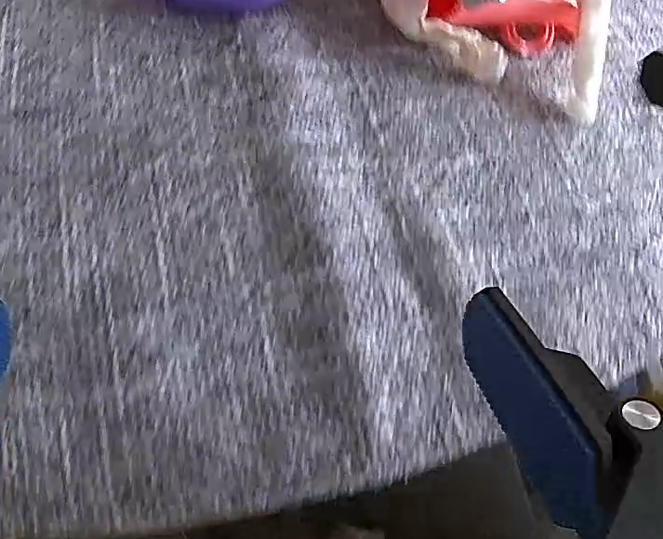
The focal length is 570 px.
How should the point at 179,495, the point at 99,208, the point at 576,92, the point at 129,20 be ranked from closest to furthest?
the point at 179,495 → the point at 99,208 → the point at 129,20 → the point at 576,92

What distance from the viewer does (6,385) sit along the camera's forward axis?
135mm

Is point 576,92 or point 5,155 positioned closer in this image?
point 5,155

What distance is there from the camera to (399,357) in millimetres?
168

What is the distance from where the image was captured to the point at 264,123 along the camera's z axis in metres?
0.186

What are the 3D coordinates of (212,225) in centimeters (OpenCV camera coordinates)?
(-3.5, -1.3, 16.9)

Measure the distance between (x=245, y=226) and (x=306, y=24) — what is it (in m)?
0.091

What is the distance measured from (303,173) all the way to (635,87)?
7.33 inches

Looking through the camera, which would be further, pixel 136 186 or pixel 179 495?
pixel 136 186

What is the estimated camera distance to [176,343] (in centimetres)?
15.3

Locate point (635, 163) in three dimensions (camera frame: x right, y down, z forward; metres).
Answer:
(0.137, -0.039, 0.228)

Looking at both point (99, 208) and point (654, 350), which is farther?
point (654, 350)

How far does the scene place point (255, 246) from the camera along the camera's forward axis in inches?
6.69

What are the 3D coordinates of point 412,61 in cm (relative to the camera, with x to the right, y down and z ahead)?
(3.4, -8.0, 21.5)

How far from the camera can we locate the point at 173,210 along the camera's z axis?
0.167 m

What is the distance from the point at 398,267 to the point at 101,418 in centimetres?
9.8

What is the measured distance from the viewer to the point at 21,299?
0.145 meters

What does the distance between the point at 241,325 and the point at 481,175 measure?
0.102 metres

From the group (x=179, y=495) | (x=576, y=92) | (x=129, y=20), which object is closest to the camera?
(x=179, y=495)

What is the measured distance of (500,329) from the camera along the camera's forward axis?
104mm

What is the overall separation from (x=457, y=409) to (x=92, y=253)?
0.116 metres

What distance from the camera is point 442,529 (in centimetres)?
30.1
